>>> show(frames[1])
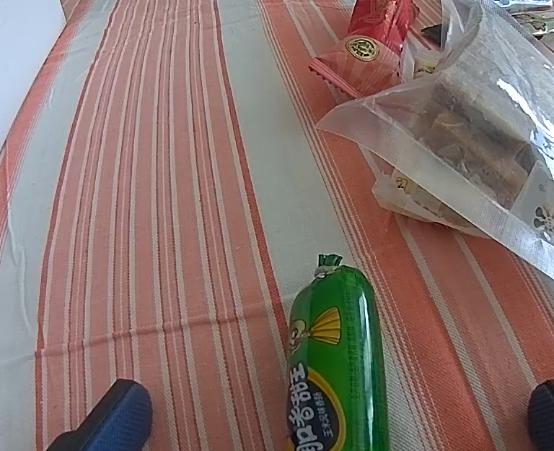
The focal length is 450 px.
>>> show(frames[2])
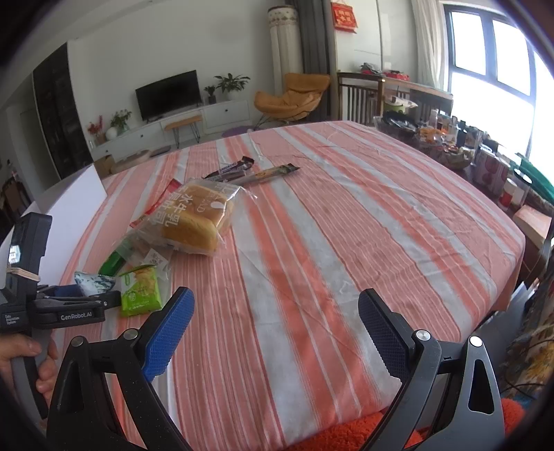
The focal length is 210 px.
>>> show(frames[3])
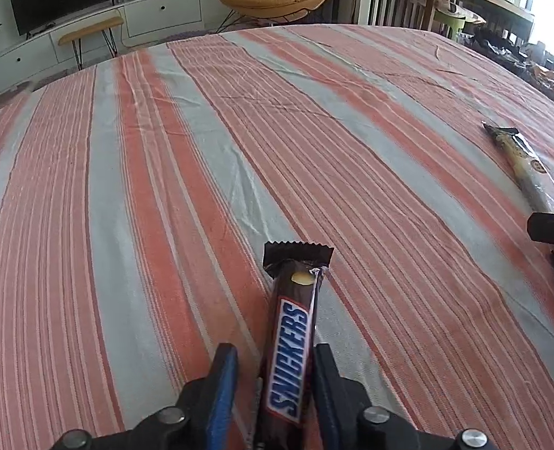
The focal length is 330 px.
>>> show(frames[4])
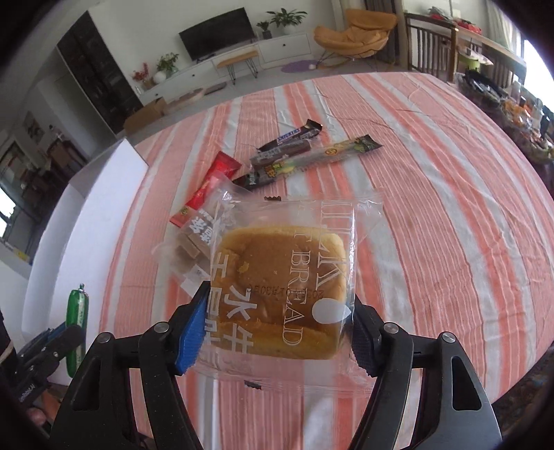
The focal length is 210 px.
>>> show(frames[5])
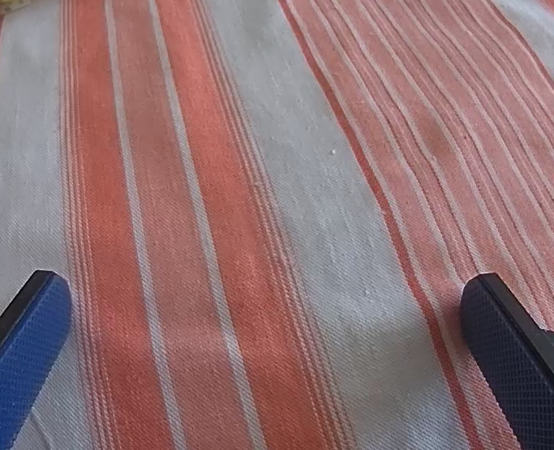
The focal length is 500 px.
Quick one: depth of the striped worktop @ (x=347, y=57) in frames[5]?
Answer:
15.7 centimeters
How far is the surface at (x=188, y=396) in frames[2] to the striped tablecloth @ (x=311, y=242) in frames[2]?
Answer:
21.3 centimeters
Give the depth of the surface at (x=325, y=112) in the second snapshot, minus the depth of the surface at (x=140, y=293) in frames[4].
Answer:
207.9 centimeters
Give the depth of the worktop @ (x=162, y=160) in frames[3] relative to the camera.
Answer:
21.1 centimeters
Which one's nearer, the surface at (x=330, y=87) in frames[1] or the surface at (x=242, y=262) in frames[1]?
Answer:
the surface at (x=242, y=262) in frames[1]
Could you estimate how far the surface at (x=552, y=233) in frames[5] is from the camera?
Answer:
12.8 centimeters
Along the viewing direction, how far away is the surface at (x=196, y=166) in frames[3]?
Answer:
20.6 centimeters
